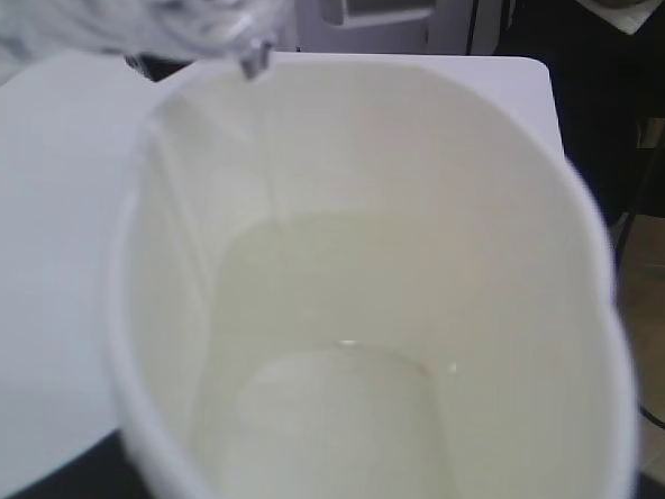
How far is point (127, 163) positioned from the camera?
0.490 metres

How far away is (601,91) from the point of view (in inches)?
45.44

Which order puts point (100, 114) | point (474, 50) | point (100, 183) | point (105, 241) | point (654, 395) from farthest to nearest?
point (474, 50) → point (654, 395) → point (100, 114) → point (100, 183) → point (105, 241)

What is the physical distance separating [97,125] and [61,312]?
0.836 ft

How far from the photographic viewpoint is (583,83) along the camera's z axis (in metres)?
1.154

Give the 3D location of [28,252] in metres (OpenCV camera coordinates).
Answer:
(-0.224, 0.002, 0.410)

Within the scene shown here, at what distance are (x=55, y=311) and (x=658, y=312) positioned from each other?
1.353 meters

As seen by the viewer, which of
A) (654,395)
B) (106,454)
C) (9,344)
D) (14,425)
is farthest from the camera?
(654,395)

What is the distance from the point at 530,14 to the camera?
121.4cm

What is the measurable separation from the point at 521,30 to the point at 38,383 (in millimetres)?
1260

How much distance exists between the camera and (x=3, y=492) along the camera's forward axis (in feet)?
0.901

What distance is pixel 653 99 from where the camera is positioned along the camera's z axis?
3.788 ft

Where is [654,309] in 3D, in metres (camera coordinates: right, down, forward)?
(0.762, 0.142, 1.328)

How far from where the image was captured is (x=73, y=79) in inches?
24.93

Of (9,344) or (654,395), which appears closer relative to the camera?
(9,344)

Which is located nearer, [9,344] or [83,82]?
[9,344]

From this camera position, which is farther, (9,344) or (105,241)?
(105,241)

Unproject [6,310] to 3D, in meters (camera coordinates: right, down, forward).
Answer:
(-0.214, 0.040, 0.366)

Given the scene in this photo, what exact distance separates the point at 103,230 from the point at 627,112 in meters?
1.144

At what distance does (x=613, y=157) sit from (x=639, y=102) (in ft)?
0.489

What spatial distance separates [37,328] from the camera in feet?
1.156

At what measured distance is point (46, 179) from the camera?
0.482 m

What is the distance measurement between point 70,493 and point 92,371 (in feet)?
0.927
